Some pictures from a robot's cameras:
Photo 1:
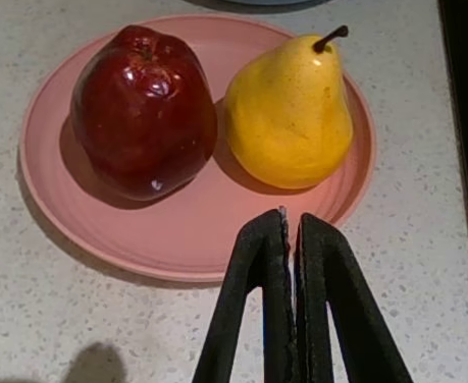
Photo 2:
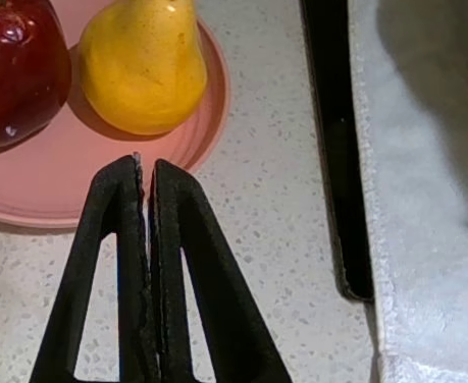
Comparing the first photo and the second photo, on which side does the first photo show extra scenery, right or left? Left.
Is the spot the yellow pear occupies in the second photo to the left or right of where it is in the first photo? Left.
